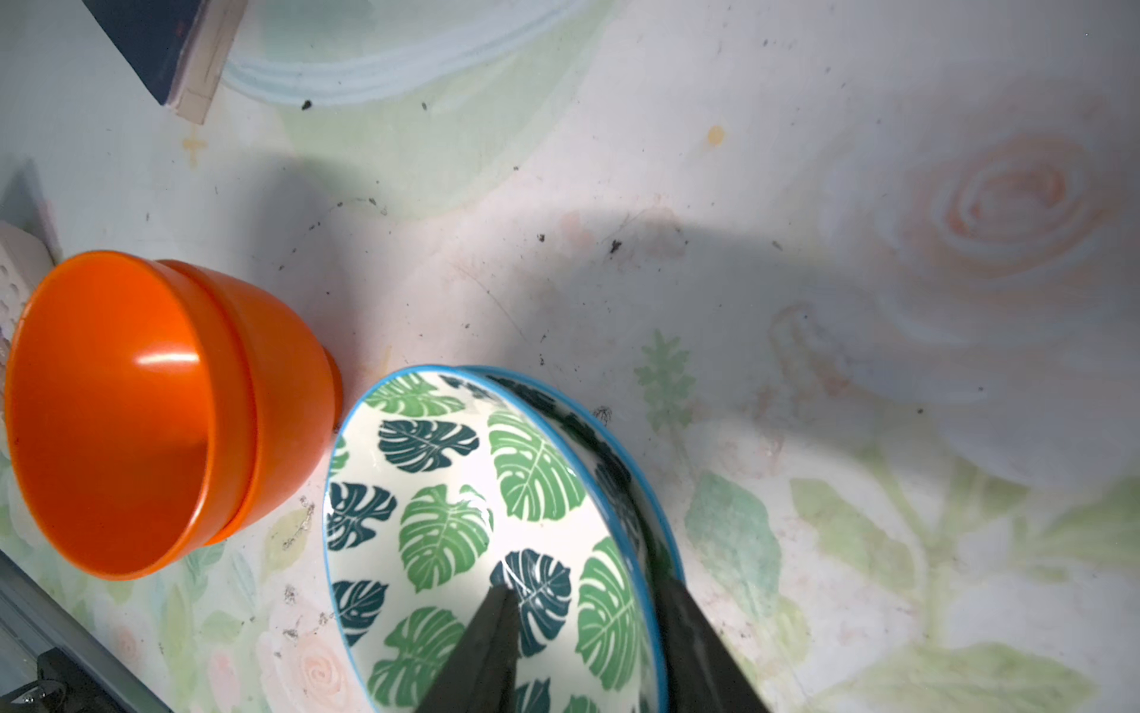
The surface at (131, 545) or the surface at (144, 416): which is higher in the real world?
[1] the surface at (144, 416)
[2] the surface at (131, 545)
2
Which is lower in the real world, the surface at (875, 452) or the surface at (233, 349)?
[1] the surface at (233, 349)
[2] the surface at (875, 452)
2
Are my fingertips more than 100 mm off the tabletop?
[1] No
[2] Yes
1
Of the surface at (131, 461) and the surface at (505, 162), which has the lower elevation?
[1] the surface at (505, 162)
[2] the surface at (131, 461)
1
